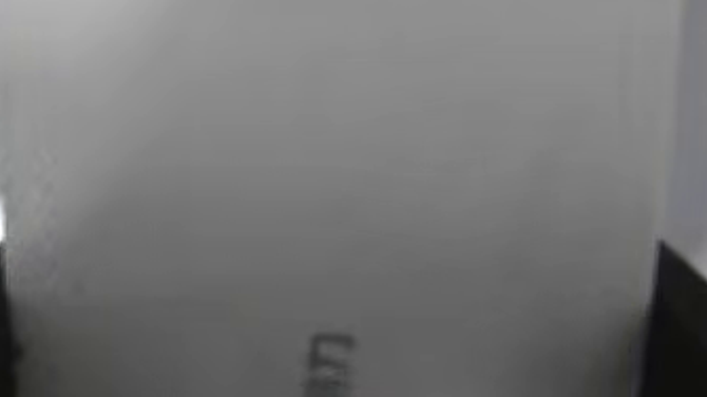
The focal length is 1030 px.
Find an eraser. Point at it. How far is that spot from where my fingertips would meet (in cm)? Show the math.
Where the fingertips would meet: at (321, 295), depth ~ 12.1 cm
Eraser: at (328, 77), depth ~ 8.9 cm
Ahead = object depth - fingertip depth = 8.9 - 12.1 = -3.2 cm
Right of the fingertips ~ 0.1 cm
Down from the fingertips ~ -2.5 cm
Straight-line distance = sqrt(ahead**2 + right**2 + down**2) = sqrt((-3.2)**2 + 0.1**2 + (-2.5)**2) = 4.1 cm
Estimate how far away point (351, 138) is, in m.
0.090
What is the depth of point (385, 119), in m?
0.090
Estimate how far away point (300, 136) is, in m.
0.090
